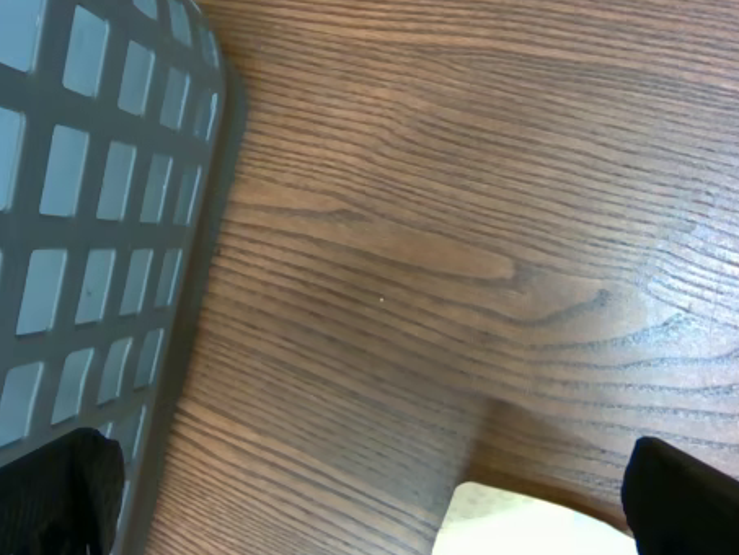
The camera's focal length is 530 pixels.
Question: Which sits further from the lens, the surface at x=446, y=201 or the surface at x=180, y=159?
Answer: the surface at x=446, y=201

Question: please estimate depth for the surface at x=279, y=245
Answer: 0.266m

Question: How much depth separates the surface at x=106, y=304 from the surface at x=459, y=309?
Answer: 0.053m

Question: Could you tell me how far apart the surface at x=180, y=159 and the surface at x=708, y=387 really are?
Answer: 0.229m

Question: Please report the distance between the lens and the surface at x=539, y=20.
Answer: 0.228m

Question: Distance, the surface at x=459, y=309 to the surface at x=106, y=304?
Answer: 0.144m

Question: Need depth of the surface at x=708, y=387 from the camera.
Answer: 0.212m

